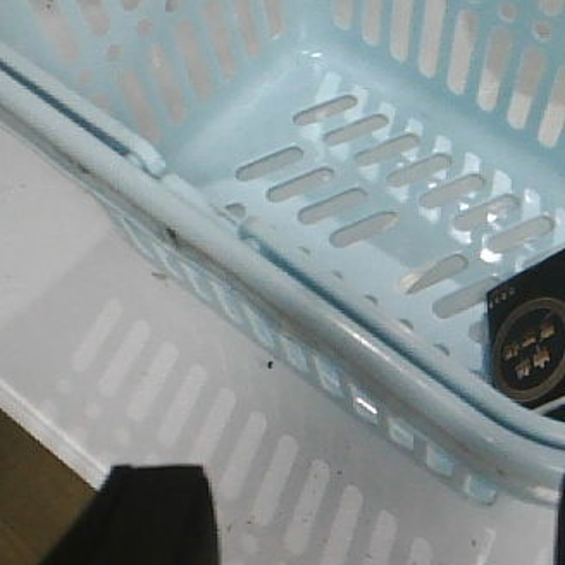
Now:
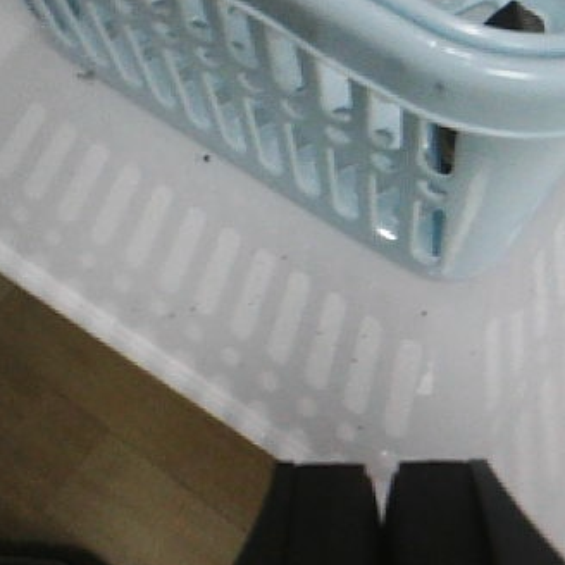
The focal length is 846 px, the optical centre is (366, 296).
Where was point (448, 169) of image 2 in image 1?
hidden
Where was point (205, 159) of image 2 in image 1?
[269, 365]
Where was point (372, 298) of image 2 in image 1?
[423, 519]
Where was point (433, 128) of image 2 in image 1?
hidden
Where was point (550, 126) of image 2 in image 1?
out of view
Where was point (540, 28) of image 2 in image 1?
out of view
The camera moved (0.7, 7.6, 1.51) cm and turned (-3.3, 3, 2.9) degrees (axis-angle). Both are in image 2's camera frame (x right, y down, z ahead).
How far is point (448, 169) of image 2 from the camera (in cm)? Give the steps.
Match in image 1: hidden, so can't triangulate
Estimated depth ~ 27.7 cm
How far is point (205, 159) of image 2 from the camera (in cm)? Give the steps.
Match in image 1: (269, 365)
Lens distortion: small
With the camera's turn undone = (269, 365) rotated by (3.3, -3, -2.9) degrees = (227, 322)
Shift in y = 322 - 159 = 163 px
Pixels from centre = 322 - 296 = 26 px
Depth = (focal length * move down - pixels from centre * move ahead) / shift = (846 * 7.6 - 26 * 1.51) / 163 = (6429.6 - 39.26) / 163 = 6390.34 / 163 = 39.2 cm
